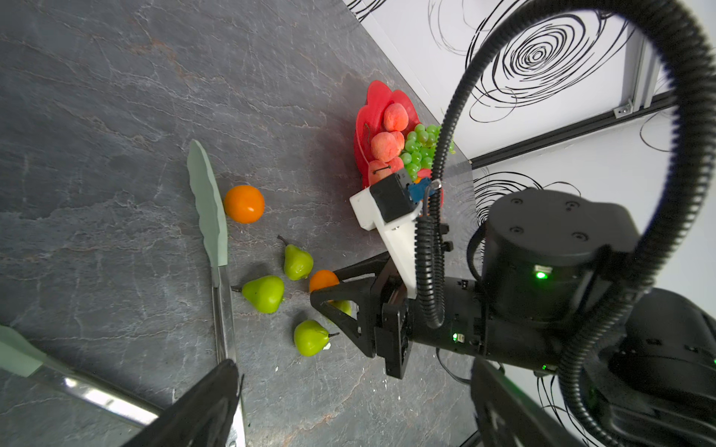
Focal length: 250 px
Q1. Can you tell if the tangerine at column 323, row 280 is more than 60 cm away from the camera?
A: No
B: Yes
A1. A

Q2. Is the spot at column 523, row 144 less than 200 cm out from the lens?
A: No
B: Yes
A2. B

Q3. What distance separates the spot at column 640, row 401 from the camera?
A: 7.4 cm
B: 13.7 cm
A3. B

